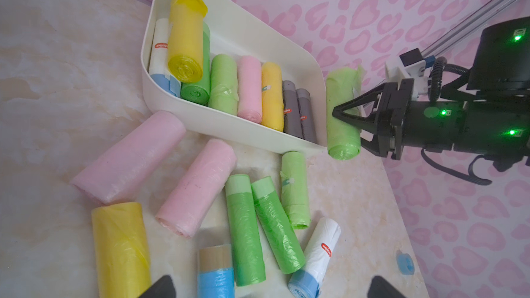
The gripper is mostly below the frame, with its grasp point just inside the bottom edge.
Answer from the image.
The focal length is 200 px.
Ignoring sideways offset, the grey roll at (304, 98) is ahead of the fingertips along the gripper's pointing direction by 43.0 cm.
Counting only the direction the gripper points, the pink roll at (112, 179) is ahead of the jaw tips by 12.2 cm.
Horizontally, the yellow roll at (189, 9) is offset from the gripper to the left.
The side of the gripper that the grey roll at (304, 98) is on is the right.
With the gripper as reference, the pink roll at (112, 179) sits to the left.
The distance between the lens and the yellow roll at (189, 9) is 30.2 cm.
